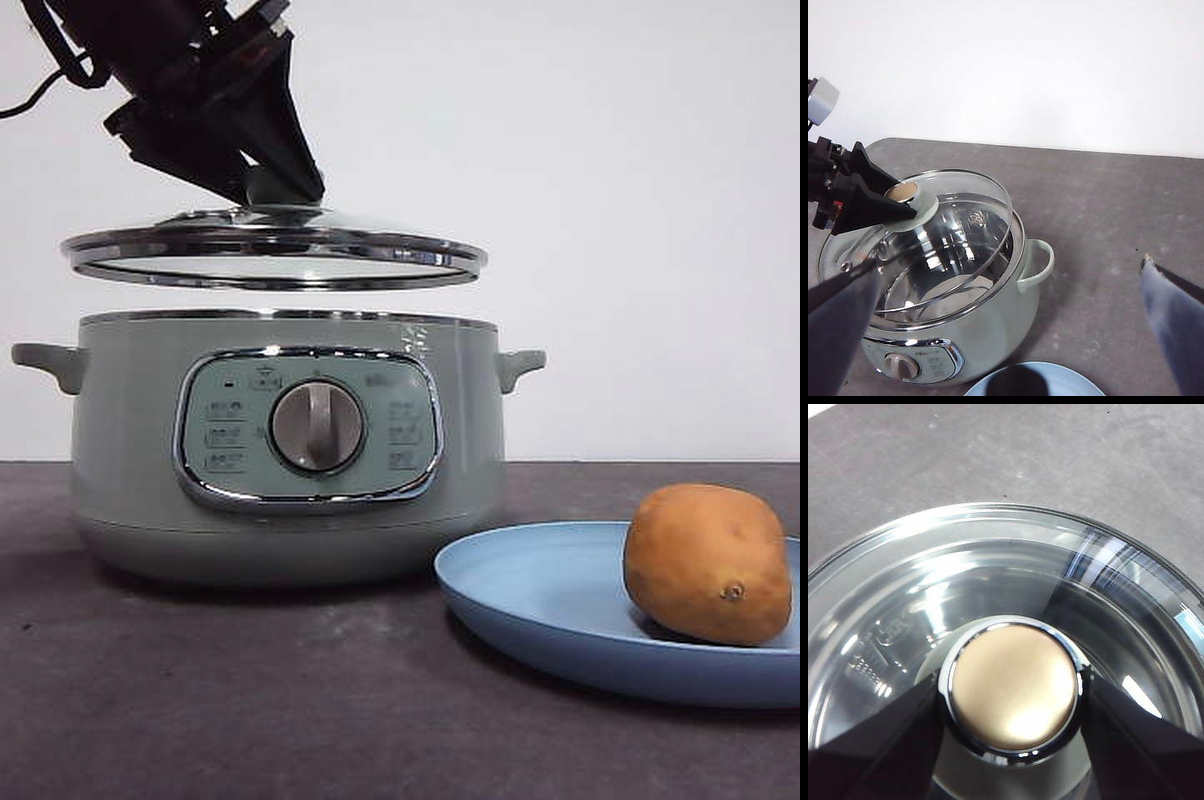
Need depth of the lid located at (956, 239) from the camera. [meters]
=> approx. 0.565 meters
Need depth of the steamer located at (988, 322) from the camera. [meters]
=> approx. 0.411 meters
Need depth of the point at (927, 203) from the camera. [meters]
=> approx. 0.463 meters
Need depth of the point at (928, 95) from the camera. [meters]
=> approx. 0.936 meters
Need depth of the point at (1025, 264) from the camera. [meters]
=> approx. 0.444 meters
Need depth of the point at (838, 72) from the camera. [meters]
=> approx. 1.001 meters
